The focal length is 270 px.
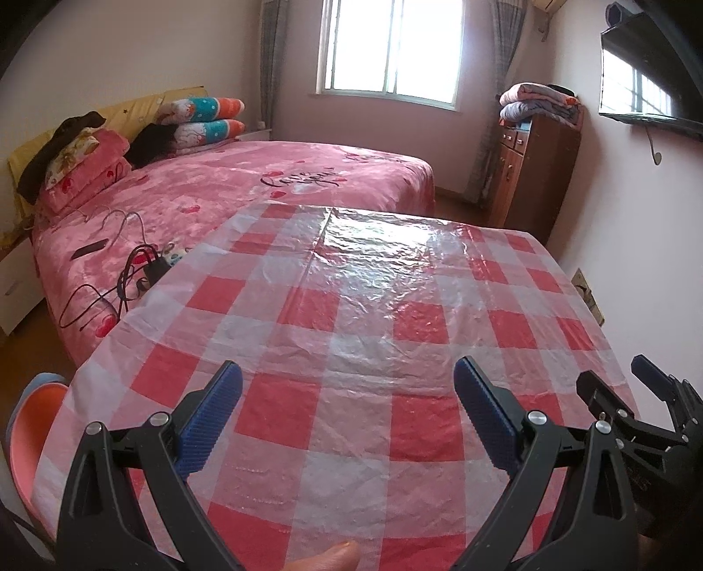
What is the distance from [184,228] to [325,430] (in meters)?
0.66

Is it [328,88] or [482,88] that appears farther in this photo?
[328,88]

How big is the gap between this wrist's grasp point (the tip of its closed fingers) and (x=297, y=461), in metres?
0.09

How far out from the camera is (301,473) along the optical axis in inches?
5.65

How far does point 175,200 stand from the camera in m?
0.79

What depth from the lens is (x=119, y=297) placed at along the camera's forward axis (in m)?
0.38

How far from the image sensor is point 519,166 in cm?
114.1

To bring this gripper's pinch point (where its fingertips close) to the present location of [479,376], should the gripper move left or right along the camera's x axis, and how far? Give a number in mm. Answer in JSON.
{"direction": "right", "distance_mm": 50}

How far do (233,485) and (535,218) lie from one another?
1642 mm

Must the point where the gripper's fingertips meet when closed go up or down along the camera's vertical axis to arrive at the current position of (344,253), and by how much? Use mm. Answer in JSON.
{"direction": "up", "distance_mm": 79}

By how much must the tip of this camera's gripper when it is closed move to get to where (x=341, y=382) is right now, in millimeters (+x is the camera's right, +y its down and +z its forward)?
(-4, 41, 73)

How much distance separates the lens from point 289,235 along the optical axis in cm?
38.5

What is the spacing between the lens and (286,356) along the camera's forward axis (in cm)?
22.0

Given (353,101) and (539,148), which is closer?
(539,148)

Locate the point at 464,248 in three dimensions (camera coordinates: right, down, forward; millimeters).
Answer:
(181, -60, 389)

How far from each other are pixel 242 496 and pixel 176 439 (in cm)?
11.2

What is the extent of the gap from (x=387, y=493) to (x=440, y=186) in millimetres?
2617

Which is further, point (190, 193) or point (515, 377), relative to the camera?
point (190, 193)

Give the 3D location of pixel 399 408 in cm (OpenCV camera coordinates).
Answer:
(3.9, 9.2, 18.8)

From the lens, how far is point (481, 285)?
317 mm

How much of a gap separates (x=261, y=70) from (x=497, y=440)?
3286mm

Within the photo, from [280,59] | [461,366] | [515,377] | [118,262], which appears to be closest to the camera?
[461,366]

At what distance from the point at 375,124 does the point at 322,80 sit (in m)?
0.78

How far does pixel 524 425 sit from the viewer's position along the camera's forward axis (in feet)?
0.20

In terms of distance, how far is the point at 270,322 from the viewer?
25.0 cm

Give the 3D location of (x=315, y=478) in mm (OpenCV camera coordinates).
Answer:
(-21, 124, 142)

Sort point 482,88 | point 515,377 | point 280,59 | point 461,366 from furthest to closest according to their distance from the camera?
point 280,59 > point 482,88 > point 515,377 > point 461,366
